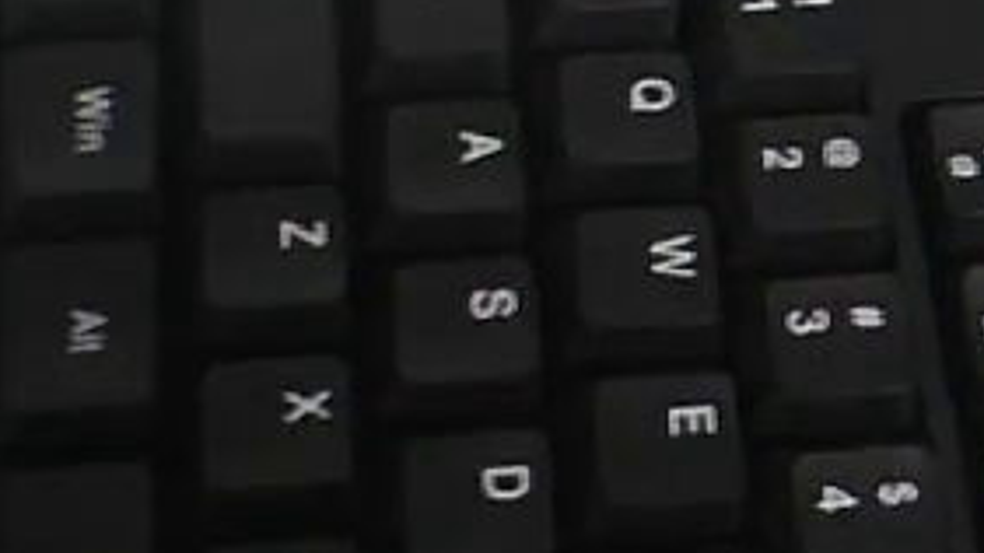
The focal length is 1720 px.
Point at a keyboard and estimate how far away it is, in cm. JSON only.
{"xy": [376, 236], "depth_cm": 17.7}
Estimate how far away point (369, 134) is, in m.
0.181
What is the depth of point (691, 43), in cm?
18.8
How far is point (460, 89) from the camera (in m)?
0.185
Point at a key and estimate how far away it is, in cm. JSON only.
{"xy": [267, 106], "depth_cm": 18.0}
